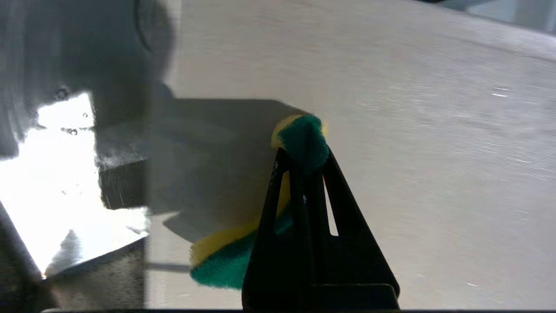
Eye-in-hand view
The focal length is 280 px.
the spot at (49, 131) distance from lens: 31 cm
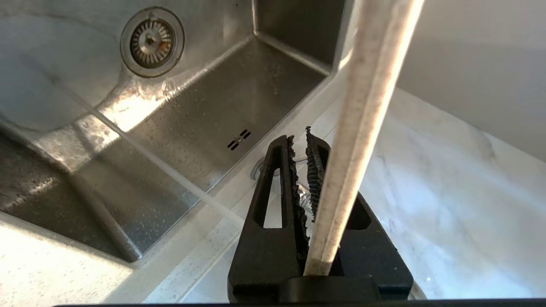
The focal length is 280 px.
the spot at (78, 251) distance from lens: 27 cm
